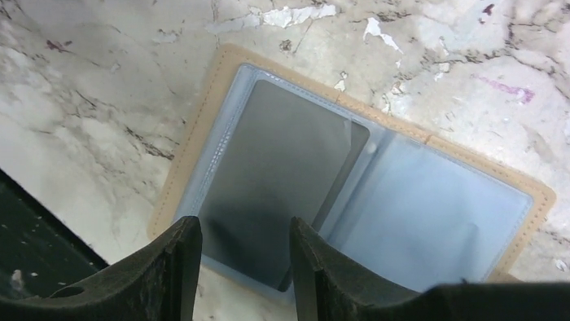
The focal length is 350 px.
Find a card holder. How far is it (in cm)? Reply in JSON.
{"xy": [291, 153], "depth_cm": 16.4}
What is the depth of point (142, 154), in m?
0.18
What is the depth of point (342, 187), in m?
0.16
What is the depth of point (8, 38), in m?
0.18
